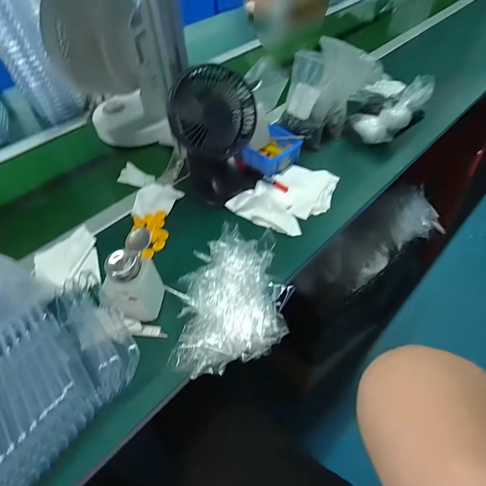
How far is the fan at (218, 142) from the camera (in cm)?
55.2
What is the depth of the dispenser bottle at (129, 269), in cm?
42.9
